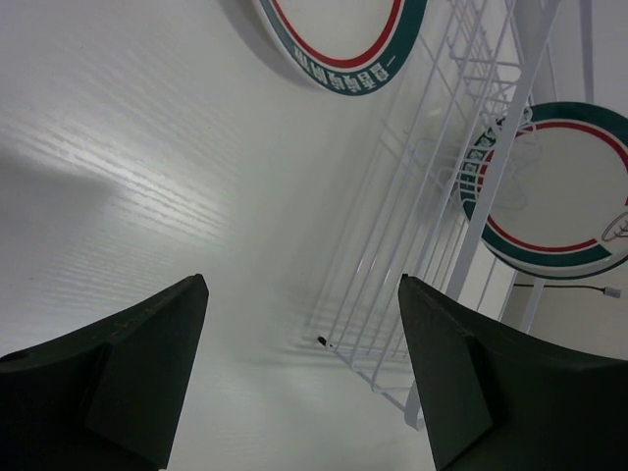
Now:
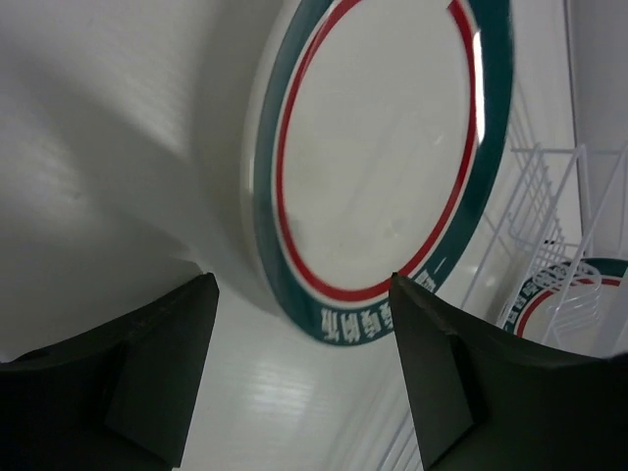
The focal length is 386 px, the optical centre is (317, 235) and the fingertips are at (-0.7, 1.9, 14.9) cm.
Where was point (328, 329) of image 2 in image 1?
[300, 59]
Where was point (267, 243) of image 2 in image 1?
out of view
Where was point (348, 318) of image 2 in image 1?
[317, 68]
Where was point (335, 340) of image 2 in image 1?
[306, 69]
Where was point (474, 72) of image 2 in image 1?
out of view
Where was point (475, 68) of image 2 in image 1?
out of view
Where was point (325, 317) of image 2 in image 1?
[297, 53]
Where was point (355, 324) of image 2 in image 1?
[323, 74]
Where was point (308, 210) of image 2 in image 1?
out of view
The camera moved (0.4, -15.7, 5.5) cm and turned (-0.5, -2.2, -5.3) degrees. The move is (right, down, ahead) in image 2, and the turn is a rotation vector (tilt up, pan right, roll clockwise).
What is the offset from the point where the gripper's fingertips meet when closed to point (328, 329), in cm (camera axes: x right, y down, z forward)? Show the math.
Same point in image 1: (300, 59)
Lens distortion: small
Corrected for the turn = (300, 59) rotated by (0.5, 2.2, 5.3) degrees = (331, 55)
Disparity in y = 55 - 329 = -274 px
Pixels from centre = 55 - 235 = -180 px
Depth = (focal length * move down - pixels from centre * move ahead) / disparity = (386 * (-15.7) - (-180) * 5.5) / (-274) = (-6060.2 - (-990)) / (-274) = -5070.2 / (-274) = 18.5 cm
Right of the camera = (x - centre x) * depth / focal length = (328 - 317) * 18.5 / 386 = 0.5 cm
Down from the camera = (y - centre y) * depth / focal length = (329 - 235) * 18.5 / 386 = 4.5 cm
Offset = (right, down, depth) - fingertips = (0.5, 4.5, 18.5) - (-0.7, 1.9, 14.9) = (1.2, 2.6, 3.6) cm
Would closing now pinch that exact spot? no
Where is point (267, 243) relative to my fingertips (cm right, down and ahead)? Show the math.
Same point in image 1: out of view, so can't triangulate
Depth ≈ 15.5 cm
Right of the camera = (x - centre x) * depth / focal length = (267 - 317) * 15.5 / 386 = -2.0 cm
Down from the camera = (y - centre y) * depth / focal length = (243 - 235) * 15.5 / 386 = 0.3 cm
Offset = (right, down, depth) - fingertips = (-2.0, 0.3, 15.5) - (-0.7, 1.9, 14.9) = (-1.3, -1.6, 0.6) cm
Would closing now pinch that exact spot? no
